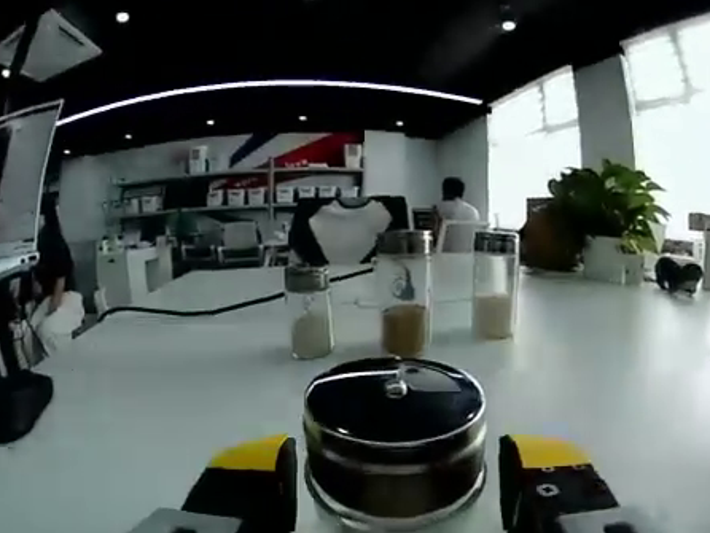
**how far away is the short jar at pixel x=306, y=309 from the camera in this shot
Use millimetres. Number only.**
311

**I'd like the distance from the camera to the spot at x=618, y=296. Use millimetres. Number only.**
561

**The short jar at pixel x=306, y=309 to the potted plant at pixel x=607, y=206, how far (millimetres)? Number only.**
833

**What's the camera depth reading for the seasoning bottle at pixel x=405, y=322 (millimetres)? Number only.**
309

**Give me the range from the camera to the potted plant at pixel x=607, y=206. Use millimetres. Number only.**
696

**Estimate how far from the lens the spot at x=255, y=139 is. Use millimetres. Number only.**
4962

